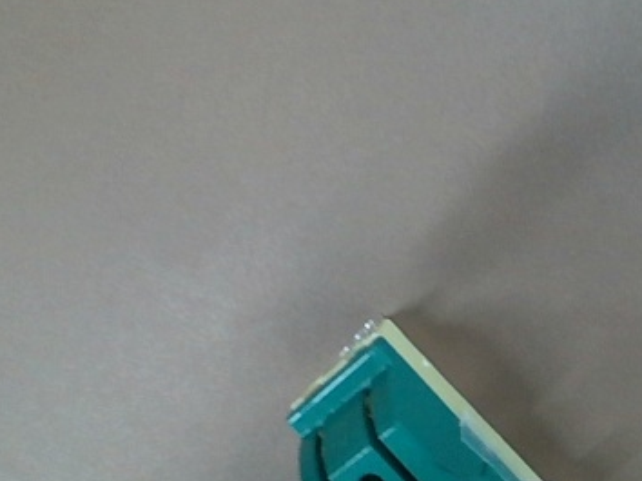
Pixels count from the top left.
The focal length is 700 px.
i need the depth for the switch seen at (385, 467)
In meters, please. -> Roughly 0.202 m.
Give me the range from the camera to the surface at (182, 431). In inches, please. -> Roughly 10.9 in.
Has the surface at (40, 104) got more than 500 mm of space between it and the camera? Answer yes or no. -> no
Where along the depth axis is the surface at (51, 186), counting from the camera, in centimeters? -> Roughly 27.1 cm from the viewpoint.
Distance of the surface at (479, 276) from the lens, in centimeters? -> Estimated at 22.9 cm.
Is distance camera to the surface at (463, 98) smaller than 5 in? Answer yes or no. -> no
